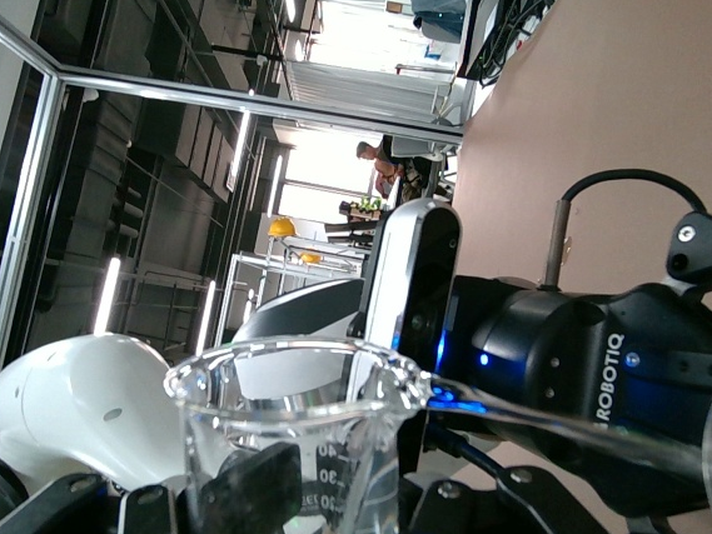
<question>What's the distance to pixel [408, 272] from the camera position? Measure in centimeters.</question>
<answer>15.5</answer>
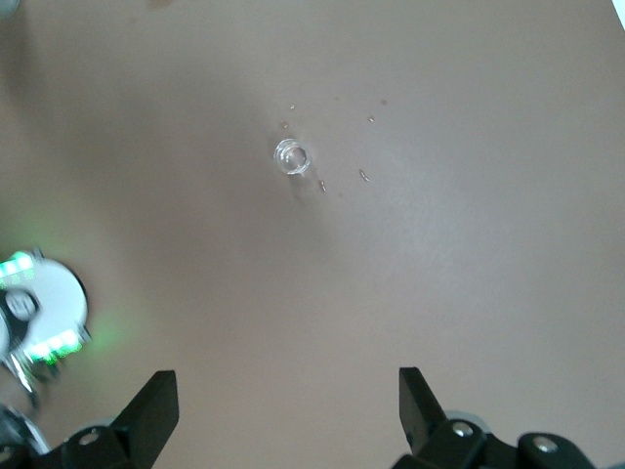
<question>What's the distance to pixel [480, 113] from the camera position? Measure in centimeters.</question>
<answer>57.5</answer>
